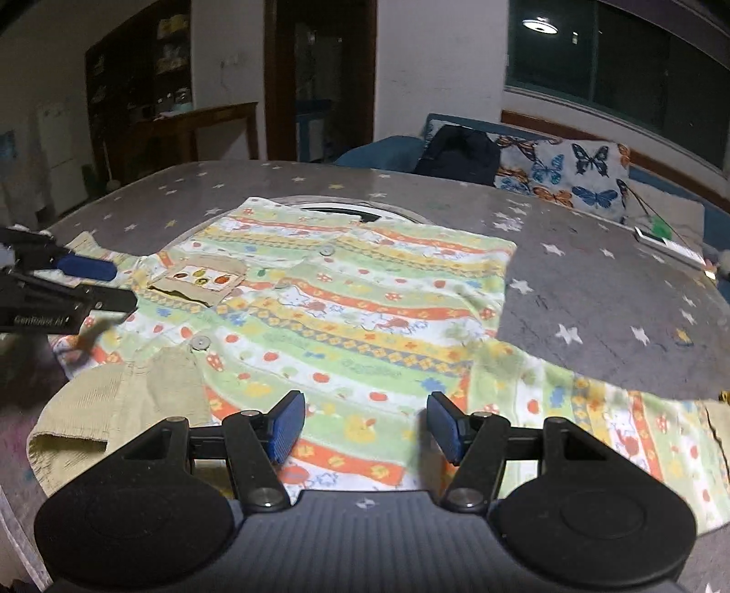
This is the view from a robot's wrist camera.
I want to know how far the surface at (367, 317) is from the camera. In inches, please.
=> About 9.2 inches
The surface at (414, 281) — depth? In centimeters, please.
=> About 27.6 centimeters
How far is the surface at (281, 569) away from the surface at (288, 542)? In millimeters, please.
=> About 6 millimeters
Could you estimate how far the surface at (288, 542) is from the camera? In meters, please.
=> About 0.044 meters
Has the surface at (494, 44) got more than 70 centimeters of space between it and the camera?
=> Yes
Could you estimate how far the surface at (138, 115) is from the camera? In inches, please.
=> About 111.8 inches
